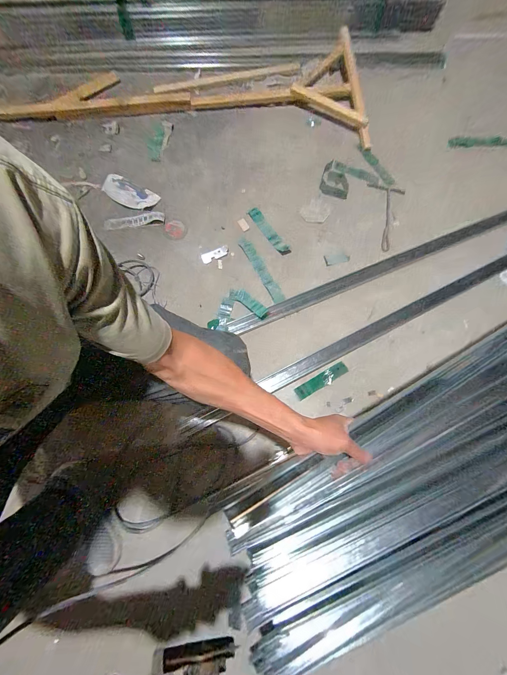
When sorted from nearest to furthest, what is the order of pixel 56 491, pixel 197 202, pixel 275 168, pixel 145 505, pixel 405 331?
pixel 56 491, pixel 145 505, pixel 405 331, pixel 197 202, pixel 275 168

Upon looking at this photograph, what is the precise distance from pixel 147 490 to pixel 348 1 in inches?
85.17

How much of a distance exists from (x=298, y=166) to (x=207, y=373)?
3.404 ft

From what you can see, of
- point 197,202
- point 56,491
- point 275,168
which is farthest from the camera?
point 275,168

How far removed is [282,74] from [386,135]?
22.68 inches

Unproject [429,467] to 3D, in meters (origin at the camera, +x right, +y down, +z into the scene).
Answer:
(0.481, 0.357, 0.678)

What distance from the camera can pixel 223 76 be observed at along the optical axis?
1.11 meters

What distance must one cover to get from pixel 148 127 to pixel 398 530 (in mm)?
1619

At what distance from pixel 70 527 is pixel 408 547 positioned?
0.81 m

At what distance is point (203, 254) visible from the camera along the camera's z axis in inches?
34.47

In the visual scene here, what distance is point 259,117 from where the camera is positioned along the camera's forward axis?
42.67 inches

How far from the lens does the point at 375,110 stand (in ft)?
3.96

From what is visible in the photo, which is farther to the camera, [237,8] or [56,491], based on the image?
[237,8]

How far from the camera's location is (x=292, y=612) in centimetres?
56.1

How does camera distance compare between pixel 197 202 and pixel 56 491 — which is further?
pixel 197 202

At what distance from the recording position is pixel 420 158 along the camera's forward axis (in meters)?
1.19

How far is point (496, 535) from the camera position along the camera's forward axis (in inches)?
24.66

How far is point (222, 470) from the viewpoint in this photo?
69.8 cm

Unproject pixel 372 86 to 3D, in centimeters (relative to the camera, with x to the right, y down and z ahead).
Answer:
(54.8, -115.9, 115.7)

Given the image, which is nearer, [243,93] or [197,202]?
[197,202]

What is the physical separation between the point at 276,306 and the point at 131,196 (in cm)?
68.2

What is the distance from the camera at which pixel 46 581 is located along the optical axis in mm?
471

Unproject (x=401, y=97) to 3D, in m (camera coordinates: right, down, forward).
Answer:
(0.691, -1.120, 1.171)
